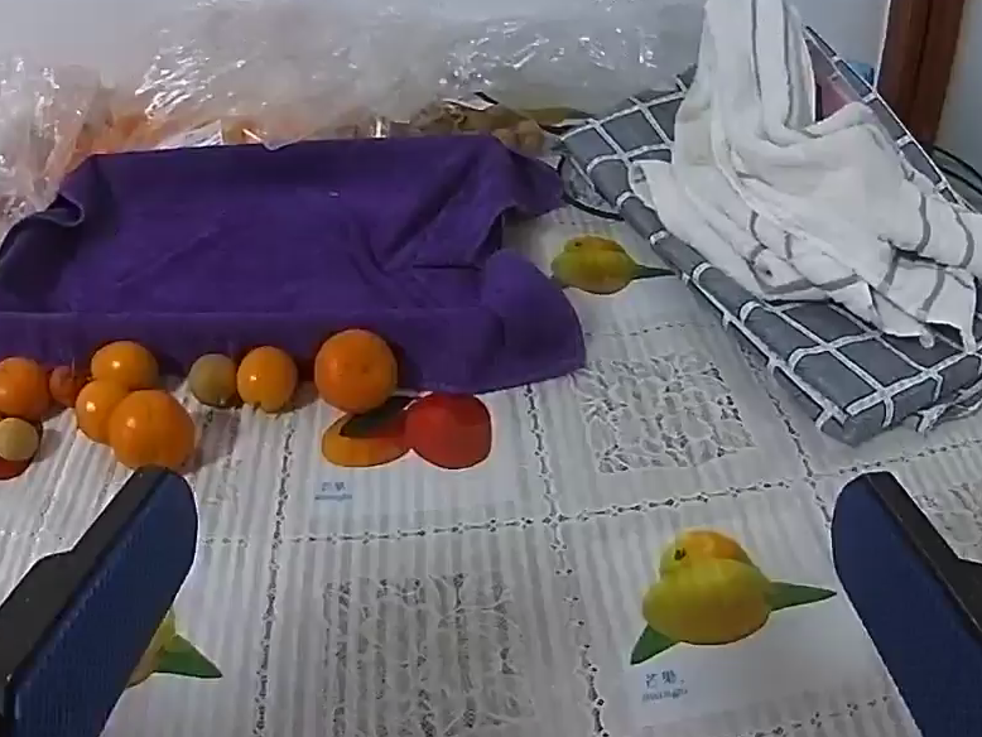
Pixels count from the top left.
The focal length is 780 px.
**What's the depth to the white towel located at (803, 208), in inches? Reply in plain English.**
The white towel located at (803, 208) is at a depth of 16.3 inches.

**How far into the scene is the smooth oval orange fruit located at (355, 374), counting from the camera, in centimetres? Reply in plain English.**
The distance from the camera to the smooth oval orange fruit located at (355, 374) is 37.1 centimetres.

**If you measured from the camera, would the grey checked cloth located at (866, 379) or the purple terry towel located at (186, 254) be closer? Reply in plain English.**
In the comparison between the grey checked cloth located at (866, 379) and the purple terry towel located at (186, 254), the closer to the camera is the grey checked cloth.

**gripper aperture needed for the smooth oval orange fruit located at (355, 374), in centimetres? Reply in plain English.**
The smooth oval orange fruit located at (355, 374) is roughly 4.2 centimetres across.

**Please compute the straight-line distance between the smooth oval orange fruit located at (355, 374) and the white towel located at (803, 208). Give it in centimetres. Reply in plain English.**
The vector from the smooth oval orange fruit located at (355, 374) to the white towel located at (803, 208) has a length of 25.6 centimetres.

